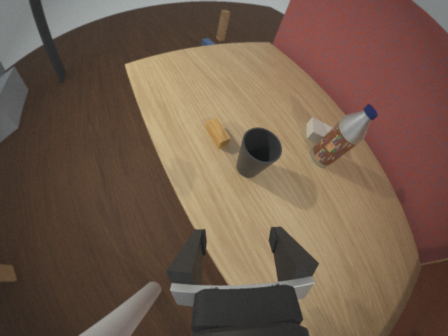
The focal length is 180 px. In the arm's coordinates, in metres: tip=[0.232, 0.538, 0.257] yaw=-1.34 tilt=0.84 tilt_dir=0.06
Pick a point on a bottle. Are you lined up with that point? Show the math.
Bottle: at (343, 137)
Spot straight below the gripper: (213, 241)
Gap right in the image ~ 0.242 m
Gap up in the image ~ 0.174 m
Image right, in the arm's axes = (cos(yaw), sin(yaw)) = (cos(-1.34), sin(-1.34)) = (0.229, -0.973)
Image up, in the arm's axes = (-sin(yaw), cos(yaw)) = (0.973, 0.229)
Move = gap right * image right + gap up * image up = 0.242 * (0.229, -0.973) + 0.174 * (0.973, 0.229) = (0.225, -0.196) m
New position = tip + move = (0.232, 0.538) + (0.225, -0.196) = (0.457, 0.342) m
Length of the move = sqrt(0.225**2 + (-0.196)**2) = 0.298 m
Lined up (within 0.02 m)? 0.298 >= 0.02, so no
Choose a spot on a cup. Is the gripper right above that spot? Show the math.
Cup: at (259, 149)
Spot straight below the gripper: (213, 241)
Gap right in the image ~ 0.084 m
Gap up in the image ~ 0.168 m
Image right, in the arm's axes = (cos(yaw), sin(yaw)) = (cos(-1.34), sin(-1.34)) = (0.229, -0.973)
Image up, in the arm's axes = (-sin(yaw), cos(yaw)) = (0.973, 0.229)
Move = gap right * image right + gap up * image up = 0.084 * (0.229, -0.973) + 0.168 * (0.973, 0.229) = (0.183, -0.043) m
New position = tip + move = (0.232, 0.538) + (0.183, -0.043) = (0.415, 0.495) m
Length of the move = sqrt(0.183**2 + (-0.043)**2) = 0.188 m
Lined up (within 0.02 m)? 0.188 >= 0.02, so no
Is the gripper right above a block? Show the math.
Block: at (218, 133)
Spot straight below the gripper: (213, 241)
Gap right in the image ~ 0.002 m
Gap up in the image ~ 0.206 m
Image right, in the arm's axes = (cos(yaw), sin(yaw)) = (cos(-1.34), sin(-1.34)) = (0.229, -0.973)
Image up, in the arm's axes = (-sin(yaw), cos(yaw)) = (0.973, 0.229)
Move = gap right * image right + gap up * image up = 0.002 * (0.229, -0.973) + 0.206 * (0.973, 0.229) = (0.201, 0.045) m
New position = tip + move = (0.232, 0.538) + (0.201, 0.045) = (0.433, 0.583) m
Length of the move = sqrt(0.201**2 + 0.045**2) = 0.206 m
Lined up (within 0.02 m)? 0.206 >= 0.02, so no
